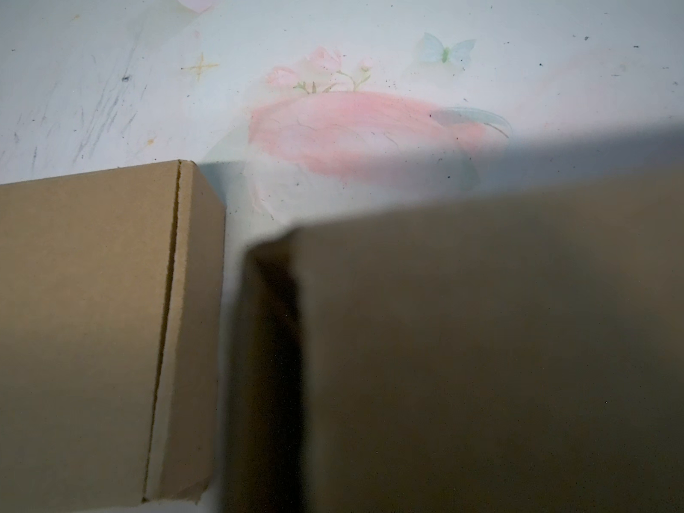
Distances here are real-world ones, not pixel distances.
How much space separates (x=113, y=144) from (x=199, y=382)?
7.43 inches

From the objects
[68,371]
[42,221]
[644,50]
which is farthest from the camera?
[644,50]

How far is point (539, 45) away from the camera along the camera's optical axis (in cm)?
23.2

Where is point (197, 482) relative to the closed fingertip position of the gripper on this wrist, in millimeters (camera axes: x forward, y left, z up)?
(29, 63, -33)

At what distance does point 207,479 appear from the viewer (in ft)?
0.410

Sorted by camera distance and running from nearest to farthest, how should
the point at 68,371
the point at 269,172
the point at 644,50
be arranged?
the point at 68,371, the point at 269,172, the point at 644,50

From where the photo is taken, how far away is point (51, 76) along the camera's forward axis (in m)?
0.257

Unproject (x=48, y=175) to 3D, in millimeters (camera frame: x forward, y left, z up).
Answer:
(214, 210, 54)

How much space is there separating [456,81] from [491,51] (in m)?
0.042

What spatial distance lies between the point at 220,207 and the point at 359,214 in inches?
3.36

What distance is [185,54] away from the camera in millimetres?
256

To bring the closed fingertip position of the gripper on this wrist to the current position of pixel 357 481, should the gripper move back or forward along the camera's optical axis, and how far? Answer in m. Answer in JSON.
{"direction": "back", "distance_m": 0.022}

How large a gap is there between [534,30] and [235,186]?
0.257 meters

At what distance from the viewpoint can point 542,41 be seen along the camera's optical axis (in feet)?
0.765

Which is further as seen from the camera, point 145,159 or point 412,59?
point 412,59

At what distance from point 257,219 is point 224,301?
5.2 cm

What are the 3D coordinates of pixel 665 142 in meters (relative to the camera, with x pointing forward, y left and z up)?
(0.189, -0.208, 0.068)

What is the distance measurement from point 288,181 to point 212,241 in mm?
64

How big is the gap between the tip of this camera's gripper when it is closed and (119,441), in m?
0.084

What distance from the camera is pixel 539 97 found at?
0.211 m

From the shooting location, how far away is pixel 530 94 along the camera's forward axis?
0.698 ft

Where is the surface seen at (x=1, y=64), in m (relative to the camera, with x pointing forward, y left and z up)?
(0.268, 0.293, 0.155)

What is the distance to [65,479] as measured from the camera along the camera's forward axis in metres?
0.099

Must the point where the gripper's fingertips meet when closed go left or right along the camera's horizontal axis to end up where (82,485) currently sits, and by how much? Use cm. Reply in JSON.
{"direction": "left", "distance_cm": 9.3}

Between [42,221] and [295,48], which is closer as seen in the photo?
[42,221]

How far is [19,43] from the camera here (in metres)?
0.278

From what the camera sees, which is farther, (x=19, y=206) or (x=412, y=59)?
(x=412, y=59)
